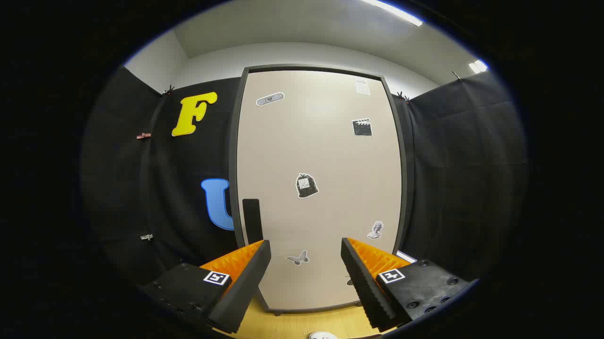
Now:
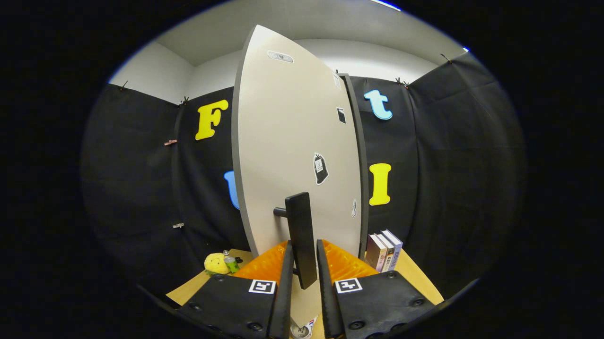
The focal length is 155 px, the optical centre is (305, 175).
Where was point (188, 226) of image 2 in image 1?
[158, 238]
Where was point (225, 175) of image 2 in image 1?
[204, 183]
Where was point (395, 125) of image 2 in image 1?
hidden
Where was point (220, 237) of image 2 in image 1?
[193, 253]
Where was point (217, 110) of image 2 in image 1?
[203, 103]
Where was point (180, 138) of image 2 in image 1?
[155, 132]
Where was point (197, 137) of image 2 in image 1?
[174, 133]
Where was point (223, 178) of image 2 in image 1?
[199, 186]
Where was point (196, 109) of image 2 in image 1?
[179, 100]
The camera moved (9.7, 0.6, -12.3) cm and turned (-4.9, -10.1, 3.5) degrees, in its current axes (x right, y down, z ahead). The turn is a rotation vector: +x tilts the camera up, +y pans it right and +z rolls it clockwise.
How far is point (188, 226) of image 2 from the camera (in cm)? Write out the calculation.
Match in image 1: (158, 238)
Lens distortion: too large to triangulate
Depth by eye: about 79.9 cm
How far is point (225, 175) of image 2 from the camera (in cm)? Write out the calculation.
Match in image 1: (204, 183)
Lens distortion: too large to triangulate
Depth by eye: about 83.2 cm
